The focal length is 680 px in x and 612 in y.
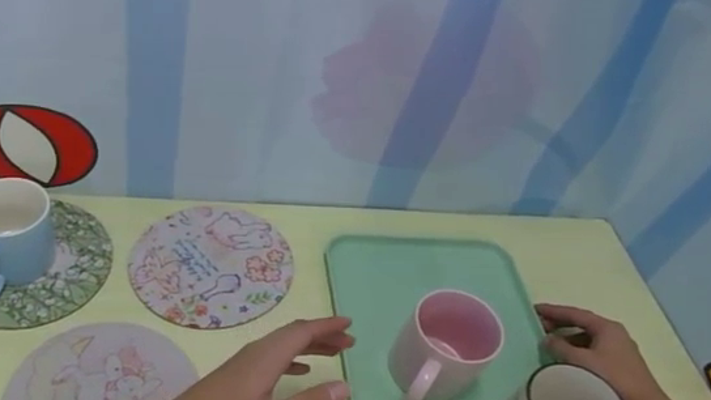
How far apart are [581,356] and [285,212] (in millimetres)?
343

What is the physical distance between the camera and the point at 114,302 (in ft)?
2.157

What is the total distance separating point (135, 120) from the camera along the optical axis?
0.664 m

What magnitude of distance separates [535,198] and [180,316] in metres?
0.472

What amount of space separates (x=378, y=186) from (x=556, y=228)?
9.48 inches

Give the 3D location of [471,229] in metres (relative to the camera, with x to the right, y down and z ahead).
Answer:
(0.136, 0.038, 0.852)

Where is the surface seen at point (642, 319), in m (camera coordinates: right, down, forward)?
(0.304, 0.139, 0.802)

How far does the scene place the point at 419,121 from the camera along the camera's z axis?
74.0 cm

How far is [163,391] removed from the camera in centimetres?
61.7

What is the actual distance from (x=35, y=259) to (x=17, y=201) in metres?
0.076

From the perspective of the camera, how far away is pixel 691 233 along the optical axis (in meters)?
0.808

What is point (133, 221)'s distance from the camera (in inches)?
28.96

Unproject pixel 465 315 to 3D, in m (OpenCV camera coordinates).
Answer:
(0.095, 0.114, 0.643)

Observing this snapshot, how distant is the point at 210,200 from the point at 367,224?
0.618 ft

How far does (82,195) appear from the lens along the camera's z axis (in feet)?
2.420

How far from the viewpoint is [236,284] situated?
28.05 inches

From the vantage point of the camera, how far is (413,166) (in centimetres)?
79.8

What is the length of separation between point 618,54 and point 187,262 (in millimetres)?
497

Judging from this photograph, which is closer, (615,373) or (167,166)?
(615,373)
